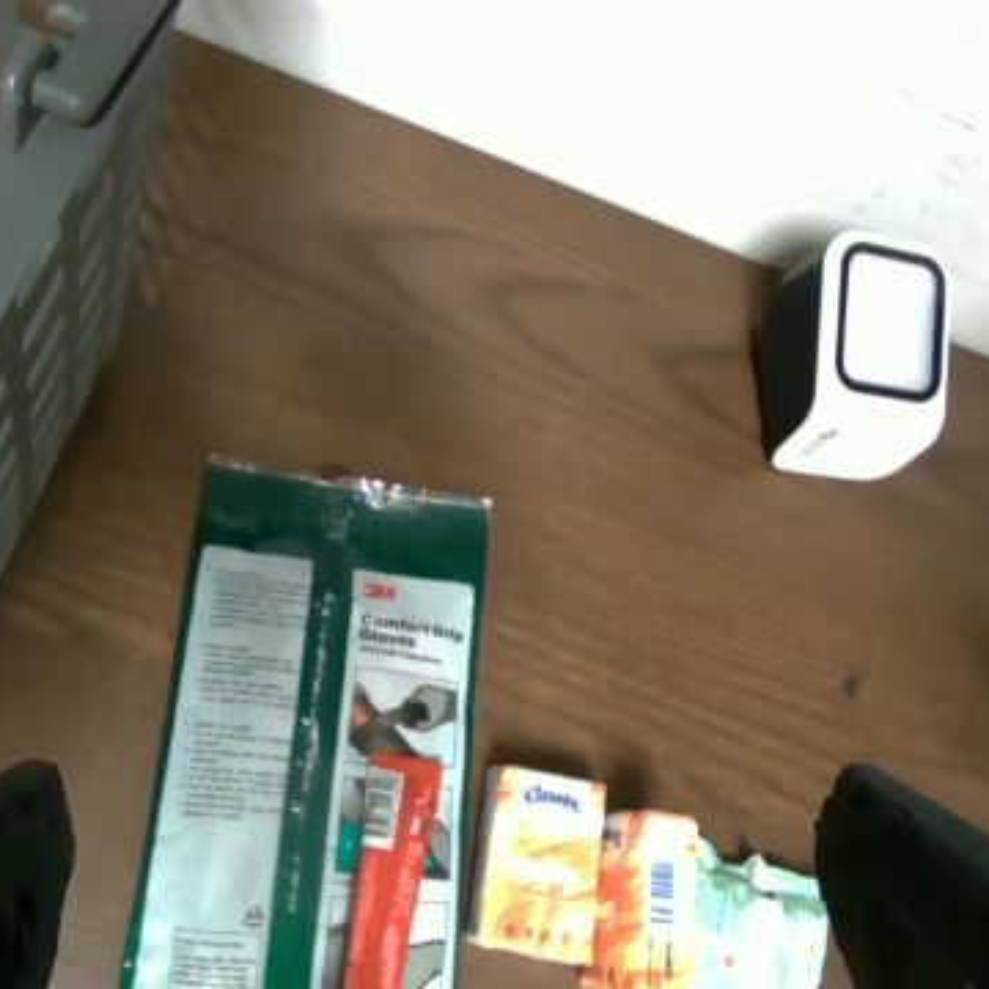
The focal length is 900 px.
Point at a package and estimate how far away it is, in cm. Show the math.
Position in the image: (336, 572)
Opposite edges: (166, 722), (468, 763)
Span in the image = √((468 - 166)² + (763 - 722)²) = 305 px
Physical span ≈ 13.4 cm
Distance = focal length × physical span / span in the image = 900 × 13.4 / 305 = 39.5 cm
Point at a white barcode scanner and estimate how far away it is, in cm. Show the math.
Position in the image: (855, 325)
Opposite edges: (853, 232), (853, 479)
Span in the image = 479 - 232 = 247 px
Physical span ≈ 14.2 cm
Distance = focal length × physical span / span in the image = 900 × 14.2 / 247 = 51.7 cm
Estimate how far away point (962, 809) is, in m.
0.487
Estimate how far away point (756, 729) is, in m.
0.468
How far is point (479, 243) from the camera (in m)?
0.529
